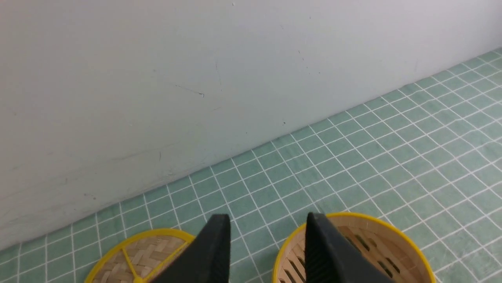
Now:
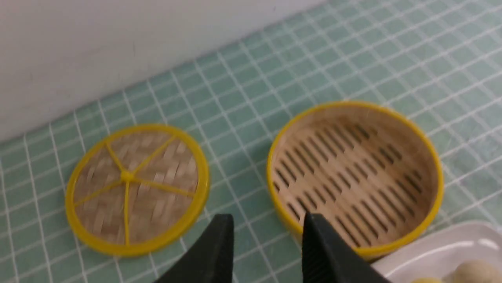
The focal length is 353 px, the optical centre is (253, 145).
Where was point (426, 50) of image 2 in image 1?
[419, 165]
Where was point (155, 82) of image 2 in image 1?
[174, 187]
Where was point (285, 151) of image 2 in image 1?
[290, 260]
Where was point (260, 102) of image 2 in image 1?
[268, 209]
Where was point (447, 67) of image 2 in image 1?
[439, 181]
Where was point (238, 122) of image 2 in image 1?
[247, 229]
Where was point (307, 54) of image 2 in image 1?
[313, 164]
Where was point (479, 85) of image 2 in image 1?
[469, 199]
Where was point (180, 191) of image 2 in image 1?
out of view
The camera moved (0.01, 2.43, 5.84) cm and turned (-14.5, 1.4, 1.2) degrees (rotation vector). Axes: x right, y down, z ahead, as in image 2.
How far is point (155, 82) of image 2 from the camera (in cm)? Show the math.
Match in image 1: (174, 187)
Lens distortion: small
Corrected for the turn = (174, 187) rotated by (14.5, -1.4, -1.2) degrees = (165, 99)
Parallax in y = 99 - 82 = 17 px
Pixels from centre = 99 - 145 = -46 px
Depth = (focal length * move down - pixels from centre * move ahead) / parallax = (353 * 2.43 - (-46) * 5.84) / 17 = (857.79 - (-268.64)) / 17 = 1126.43 / 17 = 66.3 cm
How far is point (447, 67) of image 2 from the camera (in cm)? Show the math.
Match in image 1: (439, 181)
Lens distortion: small
Corrected for the turn = (439, 181) rotated by (14.5, -1.4, -1.2) degrees = (429, 87)
Parallax in y = 87 - 67 = 20 px
Pixels from centre = 87 - 145 = -58 px
Depth = (focal length * move down - pixels from centre * move ahead) / parallax = (353 * 2.43 - (-58) * 5.84) / 20 = (857.79 - (-338.72)) / 20 = 1196.51 / 20 = 59.8 cm
